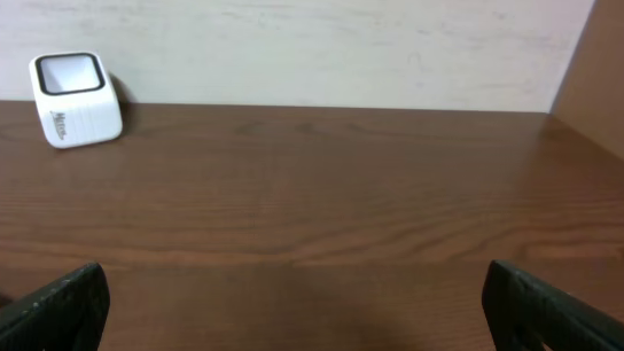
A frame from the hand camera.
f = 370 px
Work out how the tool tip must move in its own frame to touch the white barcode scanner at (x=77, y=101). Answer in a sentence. The gripper should go 25.9 cm to the left, 4.7 cm down and 35.8 cm forward.
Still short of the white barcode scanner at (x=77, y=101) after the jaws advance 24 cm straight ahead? yes
